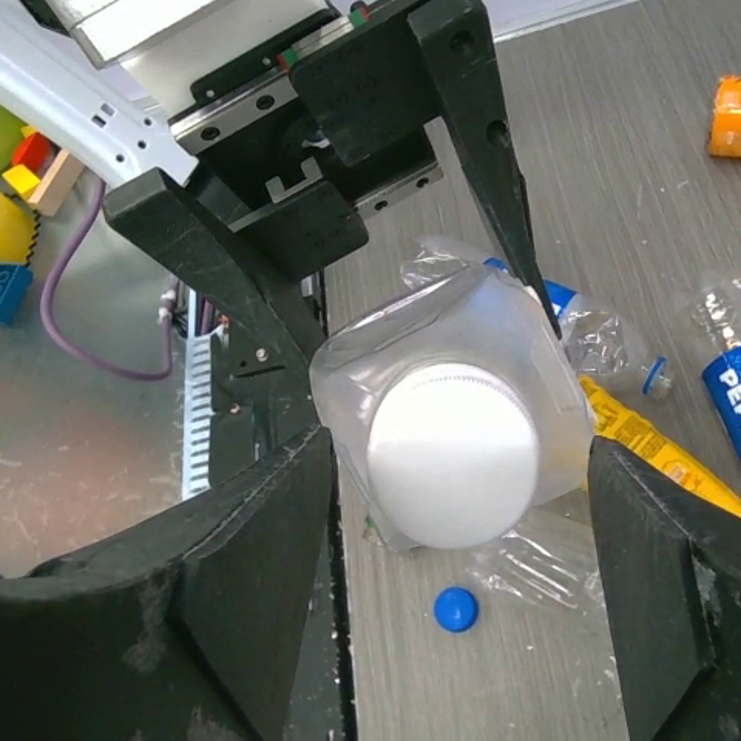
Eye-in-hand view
[request] A scan reads the image's pixels row by row starting from the bottom. Which does it reach first, the white cap seen at <454, 436> or the blue cap seen at <454, 602>?
a) the blue cap b) the white cap
[reply] a
[request] Suppose the white cap seen at <454, 436> and the blue cap seen at <454, 602> were aligned directly in front of the lens, one behind the other. Which would hide the other, the blue cap seen at <454, 602> or the white cap seen at <454, 436>?
a) the blue cap b) the white cap
[reply] b
[request] If the blue cap seen at <454, 602> were put where the white cap seen at <454, 436> is and the white cap seen at <454, 436> where the blue cap seen at <454, 602> is, would the white cap seen at <454, 436> be moving toward the camera?
a) no b) yes
[reply] a
